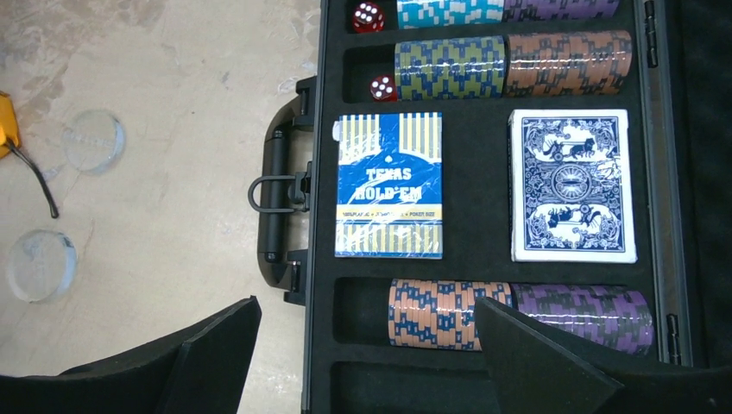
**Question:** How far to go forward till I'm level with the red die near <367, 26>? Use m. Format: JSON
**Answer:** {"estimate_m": 0.205}

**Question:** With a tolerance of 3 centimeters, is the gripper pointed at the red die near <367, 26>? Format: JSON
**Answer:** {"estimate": false}

